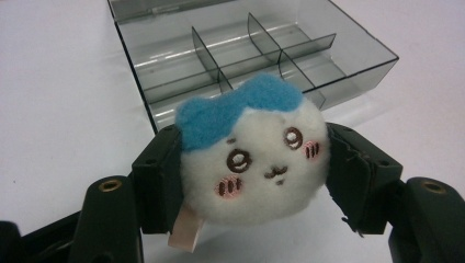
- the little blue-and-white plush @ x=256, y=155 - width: 2.0 in
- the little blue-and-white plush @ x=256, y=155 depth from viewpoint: 2.9 in
